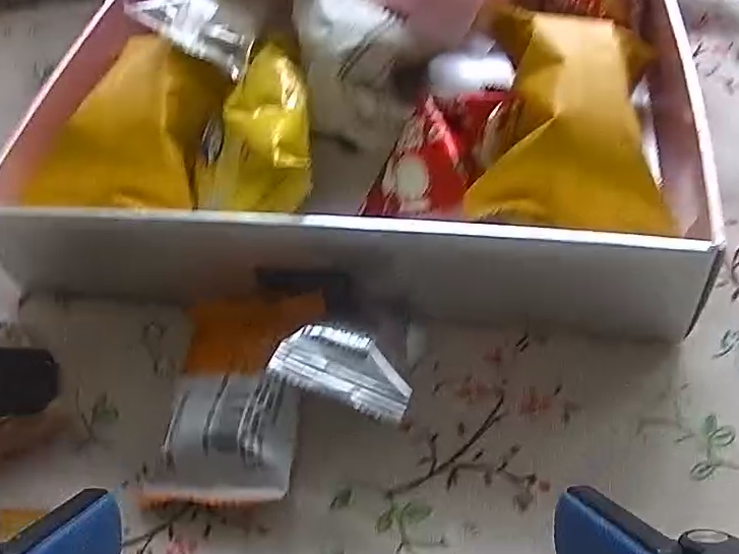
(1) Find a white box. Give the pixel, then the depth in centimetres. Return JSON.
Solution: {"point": [346, 261], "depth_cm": 22.7}
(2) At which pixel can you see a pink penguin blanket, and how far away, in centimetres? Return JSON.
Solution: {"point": null, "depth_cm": null}
